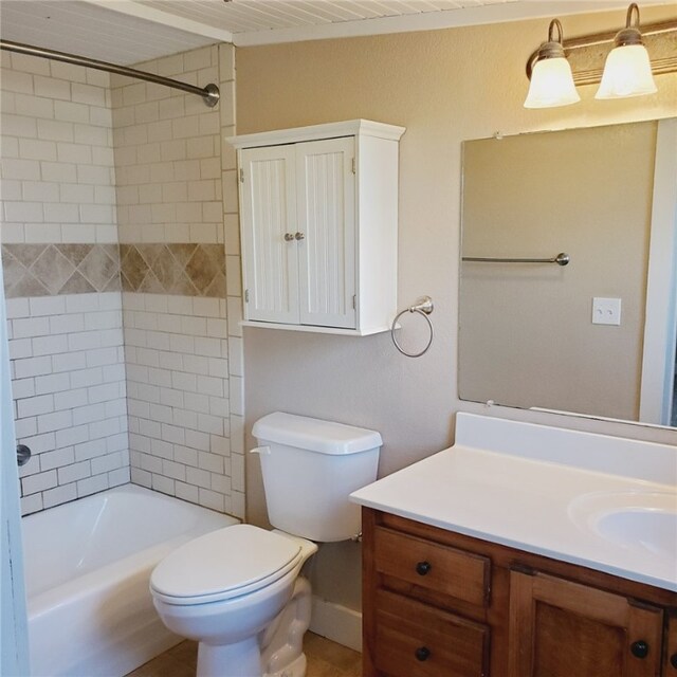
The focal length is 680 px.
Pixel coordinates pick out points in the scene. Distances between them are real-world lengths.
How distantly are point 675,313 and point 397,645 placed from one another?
1141mm

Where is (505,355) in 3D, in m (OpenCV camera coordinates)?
(0.51, 0.05, 2.07)

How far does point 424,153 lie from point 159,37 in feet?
3.67

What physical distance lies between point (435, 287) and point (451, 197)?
286 mm

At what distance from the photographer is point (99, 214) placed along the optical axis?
3.01 metres

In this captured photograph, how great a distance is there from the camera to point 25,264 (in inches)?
109

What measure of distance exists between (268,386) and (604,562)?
4.97ft

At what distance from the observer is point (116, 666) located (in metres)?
2.39

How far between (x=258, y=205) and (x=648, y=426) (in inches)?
55.2

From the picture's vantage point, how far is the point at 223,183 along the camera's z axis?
8.70 ft

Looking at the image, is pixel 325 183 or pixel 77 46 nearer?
pixel 325 183

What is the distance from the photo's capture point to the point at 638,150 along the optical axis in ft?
5.84

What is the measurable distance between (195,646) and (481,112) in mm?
2168

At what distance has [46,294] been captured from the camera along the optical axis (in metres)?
2.85

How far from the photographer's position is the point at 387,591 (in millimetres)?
1813

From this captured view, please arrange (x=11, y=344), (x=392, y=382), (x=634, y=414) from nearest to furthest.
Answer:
(x=634, y=414), (x=392, y=382), (x=11, y=344)

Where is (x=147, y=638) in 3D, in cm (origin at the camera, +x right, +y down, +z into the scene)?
(-70, 110, 249)

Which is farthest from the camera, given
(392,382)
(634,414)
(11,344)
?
(11,344)

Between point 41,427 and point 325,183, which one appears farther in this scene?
point 41,427

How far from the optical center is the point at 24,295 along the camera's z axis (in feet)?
9.14

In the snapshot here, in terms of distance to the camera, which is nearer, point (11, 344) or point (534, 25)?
point (534, 25)

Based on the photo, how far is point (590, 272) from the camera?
189 cm

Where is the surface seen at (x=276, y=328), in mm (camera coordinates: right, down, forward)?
(-214, -35, 2348)
